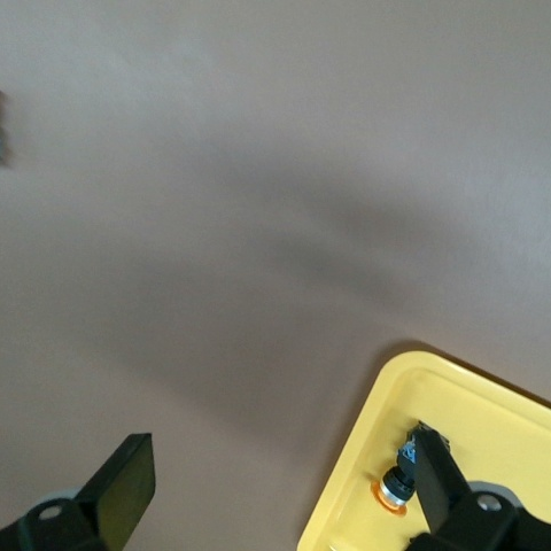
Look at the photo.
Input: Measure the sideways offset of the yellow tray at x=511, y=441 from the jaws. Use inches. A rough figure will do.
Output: right by 7 inches
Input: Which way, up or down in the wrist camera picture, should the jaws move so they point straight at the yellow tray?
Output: down
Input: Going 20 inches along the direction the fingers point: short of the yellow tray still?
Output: no
